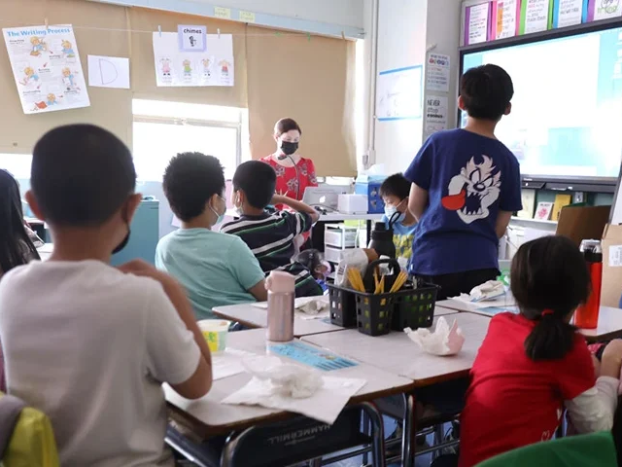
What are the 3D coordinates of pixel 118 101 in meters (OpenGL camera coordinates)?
(-1.44, 0.98, -4.72)

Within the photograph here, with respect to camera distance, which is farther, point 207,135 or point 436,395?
point 207,135

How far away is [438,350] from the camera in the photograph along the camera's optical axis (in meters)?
1.51

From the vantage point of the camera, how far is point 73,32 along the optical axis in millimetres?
4497

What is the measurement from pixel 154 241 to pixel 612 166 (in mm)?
2968

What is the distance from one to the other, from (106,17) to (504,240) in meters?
3.32

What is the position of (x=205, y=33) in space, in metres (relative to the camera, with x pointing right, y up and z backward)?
(-0.83, 1.56, -4.96)

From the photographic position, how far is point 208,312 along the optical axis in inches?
77.9

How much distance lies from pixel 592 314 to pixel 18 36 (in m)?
4.07

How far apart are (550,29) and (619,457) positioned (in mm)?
3503

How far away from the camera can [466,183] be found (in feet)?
6.81

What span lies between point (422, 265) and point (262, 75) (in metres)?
3.52

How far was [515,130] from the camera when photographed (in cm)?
440

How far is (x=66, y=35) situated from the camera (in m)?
4.47

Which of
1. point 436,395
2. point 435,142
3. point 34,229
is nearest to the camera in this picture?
point 436,395

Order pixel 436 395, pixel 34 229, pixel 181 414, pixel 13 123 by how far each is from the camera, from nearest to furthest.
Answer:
pixel 181 414 → pixel 436 395 → pixel 34 229 → pixel 13 123

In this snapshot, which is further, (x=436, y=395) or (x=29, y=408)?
(x=436, y=395)

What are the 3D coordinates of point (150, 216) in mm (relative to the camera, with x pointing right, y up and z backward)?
(-1091, 115, -4299)

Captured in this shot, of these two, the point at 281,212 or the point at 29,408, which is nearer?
the point at 29,408

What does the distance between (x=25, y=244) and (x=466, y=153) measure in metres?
1.38

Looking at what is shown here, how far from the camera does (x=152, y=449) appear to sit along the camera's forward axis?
1.03 metres

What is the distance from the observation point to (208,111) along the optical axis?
529 centimetres

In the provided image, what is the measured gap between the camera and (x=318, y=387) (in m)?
1.22
